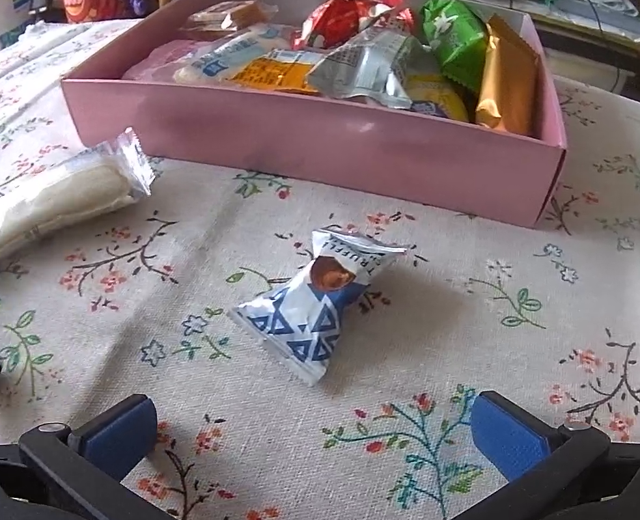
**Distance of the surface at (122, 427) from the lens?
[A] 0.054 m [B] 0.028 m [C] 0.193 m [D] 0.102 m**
D

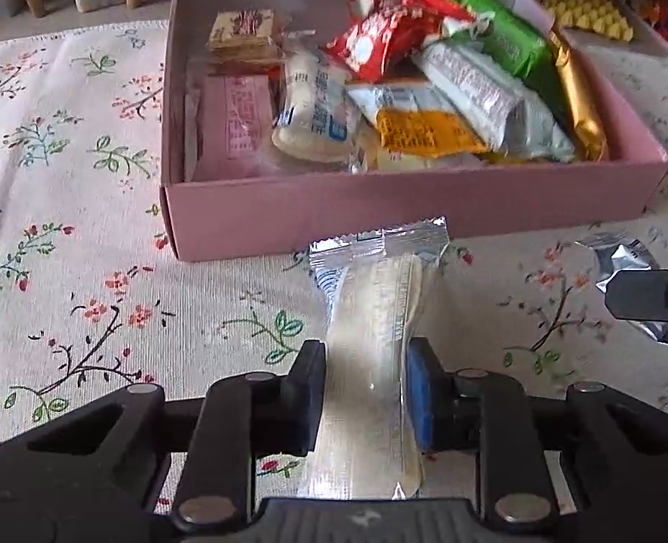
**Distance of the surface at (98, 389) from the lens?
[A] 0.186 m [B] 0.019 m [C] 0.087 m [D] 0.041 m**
A

